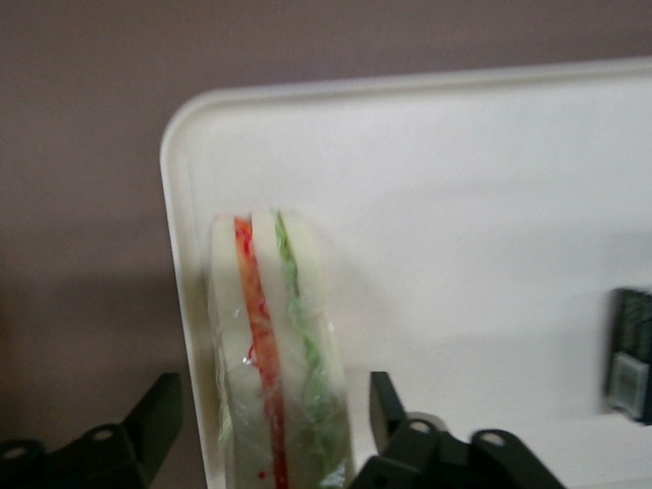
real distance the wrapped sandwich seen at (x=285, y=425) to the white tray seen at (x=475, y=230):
14 centimetres
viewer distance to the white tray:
22 centimetres
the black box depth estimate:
22 centimetres
